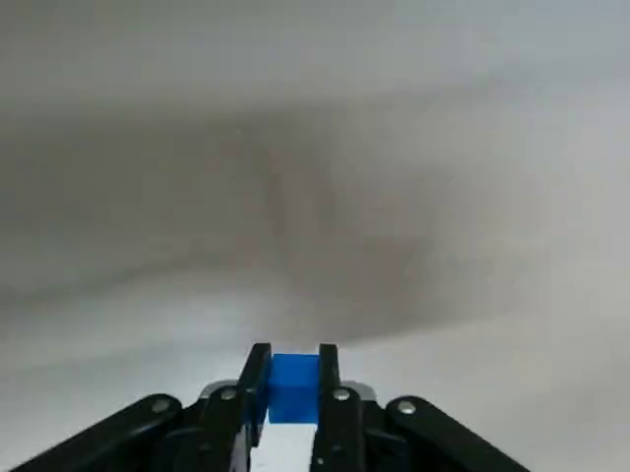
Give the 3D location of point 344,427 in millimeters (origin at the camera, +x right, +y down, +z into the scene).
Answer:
(6, 43, 88)

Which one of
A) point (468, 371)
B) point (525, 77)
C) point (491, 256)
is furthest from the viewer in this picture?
point (468, 371)

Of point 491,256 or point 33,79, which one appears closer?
point 33,79

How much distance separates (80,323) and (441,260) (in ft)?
0.667

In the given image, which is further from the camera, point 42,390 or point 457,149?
point 42,390

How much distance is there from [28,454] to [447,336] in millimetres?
268

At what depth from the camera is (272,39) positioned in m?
0.169

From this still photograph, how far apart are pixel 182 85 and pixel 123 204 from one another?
0.065 m

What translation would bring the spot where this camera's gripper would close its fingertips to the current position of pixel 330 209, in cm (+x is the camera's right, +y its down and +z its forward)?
(1.5, -6.7, 4.3)

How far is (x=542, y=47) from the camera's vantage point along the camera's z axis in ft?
0.597

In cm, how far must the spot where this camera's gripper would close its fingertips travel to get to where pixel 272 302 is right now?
6.4

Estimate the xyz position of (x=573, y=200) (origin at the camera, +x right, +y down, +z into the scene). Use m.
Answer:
(0.144, -0.023, 0.212)

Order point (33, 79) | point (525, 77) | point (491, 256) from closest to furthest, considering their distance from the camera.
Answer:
point (33, 79)
point (525, 77)
point (491, 256)

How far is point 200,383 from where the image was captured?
229 mm

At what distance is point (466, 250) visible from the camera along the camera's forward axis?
216 mm

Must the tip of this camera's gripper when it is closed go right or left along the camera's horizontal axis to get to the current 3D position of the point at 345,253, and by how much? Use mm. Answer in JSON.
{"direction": "right", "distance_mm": 24}

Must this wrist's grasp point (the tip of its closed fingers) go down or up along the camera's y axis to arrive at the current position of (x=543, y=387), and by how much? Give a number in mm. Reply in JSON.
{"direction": "down", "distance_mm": 49}

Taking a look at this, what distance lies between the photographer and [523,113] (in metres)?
0.192

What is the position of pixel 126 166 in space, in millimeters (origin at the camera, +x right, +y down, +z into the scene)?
(-91, -36, 182)

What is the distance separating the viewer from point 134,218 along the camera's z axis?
0.191 m

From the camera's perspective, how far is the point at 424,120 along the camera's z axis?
188 millimetres

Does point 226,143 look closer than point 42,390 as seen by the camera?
Yes

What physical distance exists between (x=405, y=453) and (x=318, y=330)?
129 mm

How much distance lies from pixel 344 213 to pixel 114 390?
0.561 ft

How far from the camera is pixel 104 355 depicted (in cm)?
21.6

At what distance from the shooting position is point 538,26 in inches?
7.02

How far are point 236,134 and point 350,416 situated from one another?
136 mm
